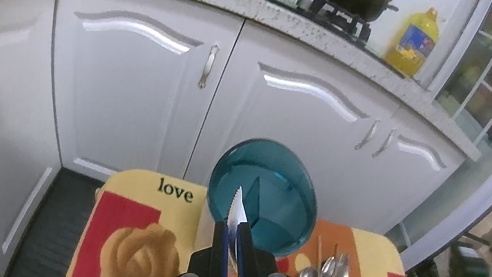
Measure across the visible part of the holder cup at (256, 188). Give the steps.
Actual size ≈ 12.3 cm
Opposite edges: (216, 162), (314, 225)
Apparent size = √((314 - 216)² + (225 - 162)²) = 117 px
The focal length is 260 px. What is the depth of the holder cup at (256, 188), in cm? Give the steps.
Depth = focal length · actual size / apparent size = 260 · 12.3 / 117 = 27.3 cm
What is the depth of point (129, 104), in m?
0.613
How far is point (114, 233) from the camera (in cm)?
29.4
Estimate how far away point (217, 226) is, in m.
0.115
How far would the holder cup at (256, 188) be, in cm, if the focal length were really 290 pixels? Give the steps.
Depth = focal length · actual size / apparent size = 290 · 12.3 / 117 = 30.5 cm
